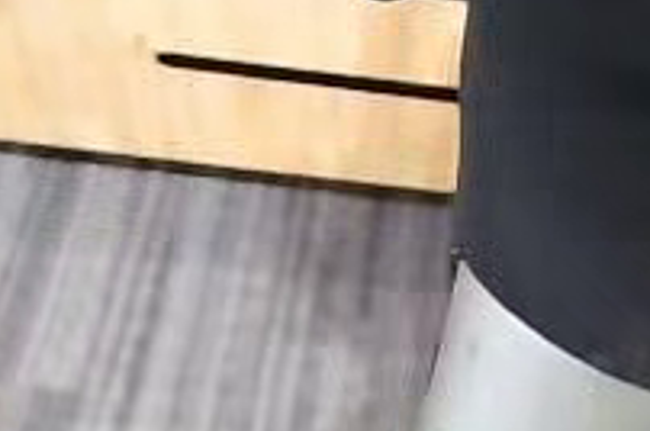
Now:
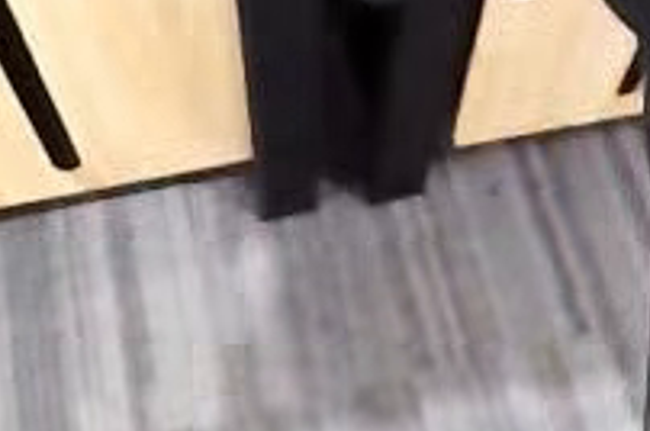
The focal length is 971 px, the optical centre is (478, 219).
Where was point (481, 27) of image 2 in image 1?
out of view
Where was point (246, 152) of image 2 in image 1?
out of view
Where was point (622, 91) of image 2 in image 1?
out of view
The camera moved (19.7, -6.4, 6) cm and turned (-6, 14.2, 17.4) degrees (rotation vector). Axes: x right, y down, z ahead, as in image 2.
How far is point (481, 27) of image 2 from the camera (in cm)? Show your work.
Same point in image 1: out of view, so can't triangulate
Depth by eye ≈ 58.6 cm
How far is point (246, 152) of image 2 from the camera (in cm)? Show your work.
Same point in image 1: out of view, so can't triangulate
Depth by eye ≈ 67.2 cm
